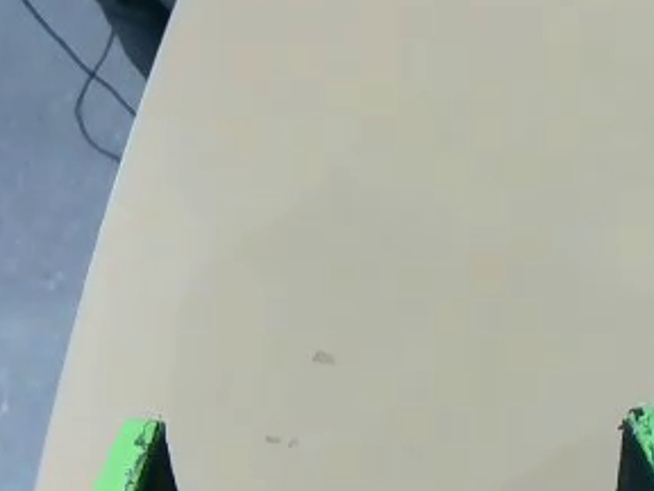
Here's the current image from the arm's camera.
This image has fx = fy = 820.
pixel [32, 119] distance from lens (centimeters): 147
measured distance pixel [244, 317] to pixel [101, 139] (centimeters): 107
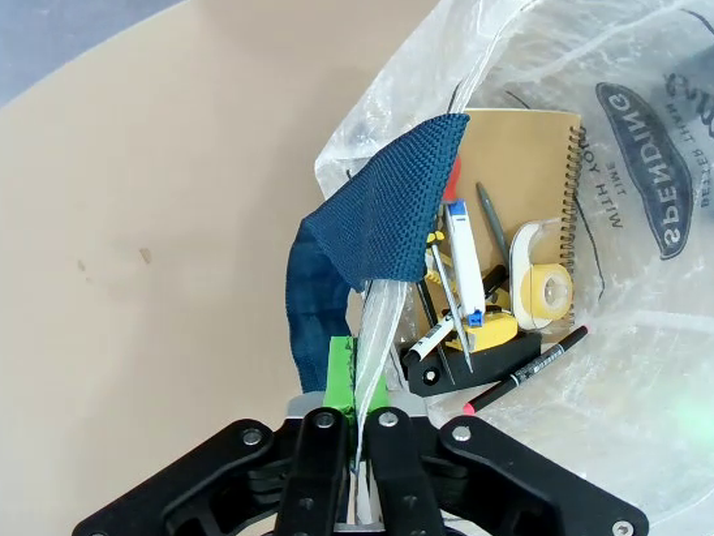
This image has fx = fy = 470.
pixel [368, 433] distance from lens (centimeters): 11
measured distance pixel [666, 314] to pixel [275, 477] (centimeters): 24
